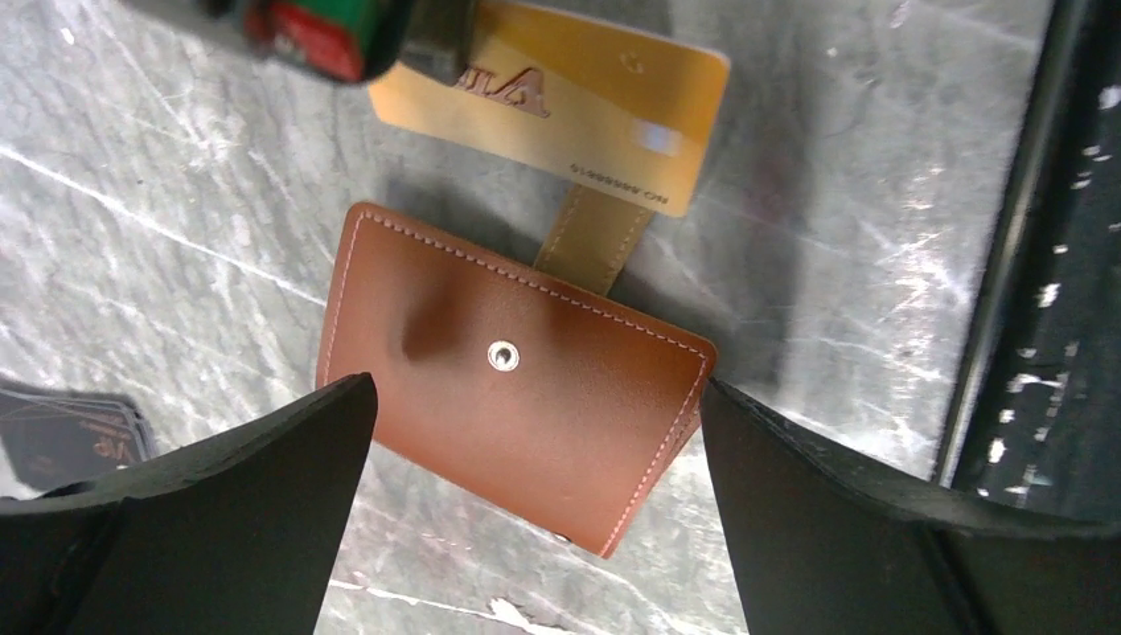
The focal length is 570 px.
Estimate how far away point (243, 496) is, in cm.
8.8
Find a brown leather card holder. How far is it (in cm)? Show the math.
Pixel: (542, 384)
Opposite edges: (326, 313), (673, 455)
Size in the image = √((673 - 326)² + (455 - 313)²) = 375 px
Physical size ≈ 10.6 cm
Depth = focal length · physical size / size in the image = 570 · 10.6 / 375 = 16.1 cm
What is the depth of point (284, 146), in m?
0.16
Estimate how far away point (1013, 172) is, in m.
0.12
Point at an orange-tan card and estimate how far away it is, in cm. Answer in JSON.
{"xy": [586, 98], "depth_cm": 11.6}
